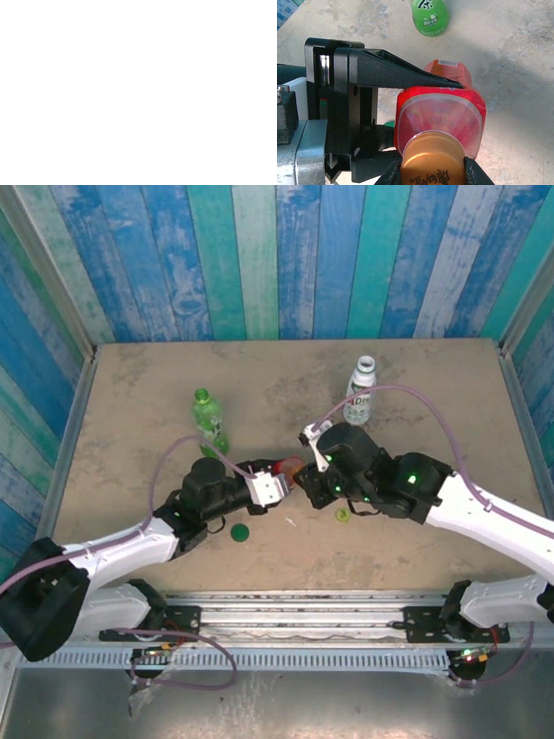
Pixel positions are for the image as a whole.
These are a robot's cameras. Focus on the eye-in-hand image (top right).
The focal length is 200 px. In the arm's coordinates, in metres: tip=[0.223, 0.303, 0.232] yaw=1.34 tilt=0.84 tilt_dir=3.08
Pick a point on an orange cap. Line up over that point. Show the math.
Orange cap: pixel (433, 177)
Going straight down, the gripper lands at: (433, 170)
Offset right in the picture ≈ 0.002 m
Offset up in the picture ≈ -0.003 m
Picture right, in the arm's axes = (cos(yaw), sin(yaw)) = (cos(1.34), sin(1.34)) = (0.229, 0.973)
Picture up, in the arm's axes = (-sin(yaw), cos(yaw)) = (-0.973, 0.229)
Move = offset right × picture right + offset up × picture up = 0.002 × (0.229, 0.973) + (-0.003) × (-0.973, 0.229) = (0.003, 0.001) m
Target = tip + move = (0.223, 0.303) + (0.003, 0.001) = (0.226, 0.304) m
Length of the move = √(0.003² + 0.001²) = 0.003 m
Lined up to begin with (within 0.02 m)? 0.003 < 0.02, so yes
